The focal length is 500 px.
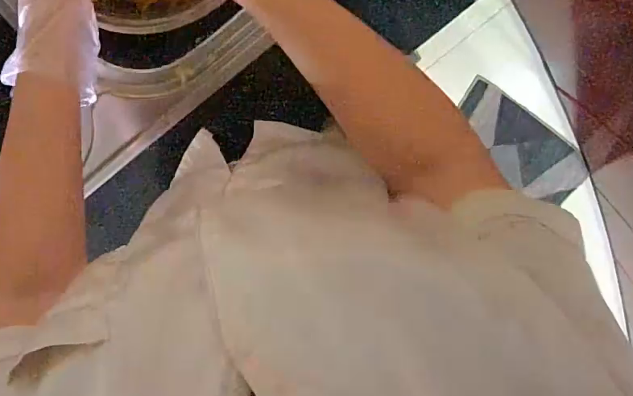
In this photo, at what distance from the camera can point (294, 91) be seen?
479mm

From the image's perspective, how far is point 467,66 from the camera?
1.361 metres

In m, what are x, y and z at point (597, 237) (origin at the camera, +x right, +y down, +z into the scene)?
(1.113, 0.179, 1.701)

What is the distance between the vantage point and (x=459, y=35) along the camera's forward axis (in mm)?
1311

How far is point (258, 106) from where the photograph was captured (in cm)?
47.9

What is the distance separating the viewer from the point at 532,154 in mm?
1535

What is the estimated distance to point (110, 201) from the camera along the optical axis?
0.503 metres

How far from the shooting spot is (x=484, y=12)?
1290 mm

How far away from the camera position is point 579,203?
1666 mm

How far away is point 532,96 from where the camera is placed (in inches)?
54.70
